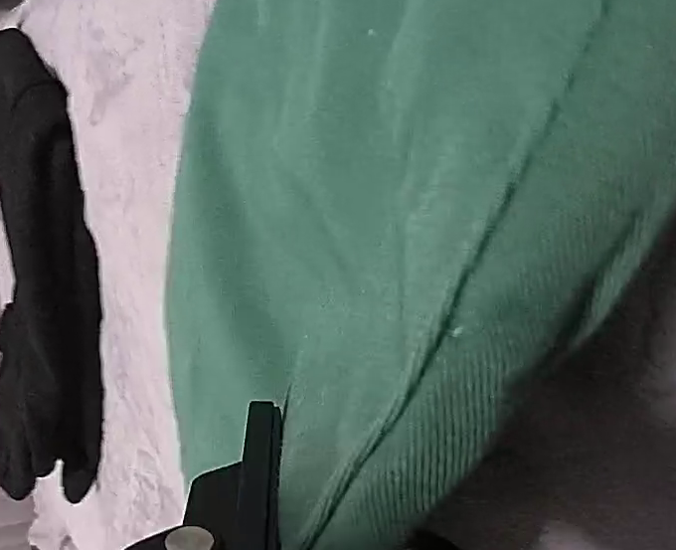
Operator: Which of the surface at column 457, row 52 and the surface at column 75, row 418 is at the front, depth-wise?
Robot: Closer: the surface at column 457, row 52
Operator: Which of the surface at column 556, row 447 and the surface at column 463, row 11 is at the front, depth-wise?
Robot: Closer: the surface at column 463, row 11
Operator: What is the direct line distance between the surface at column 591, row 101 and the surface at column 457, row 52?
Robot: 25 mm
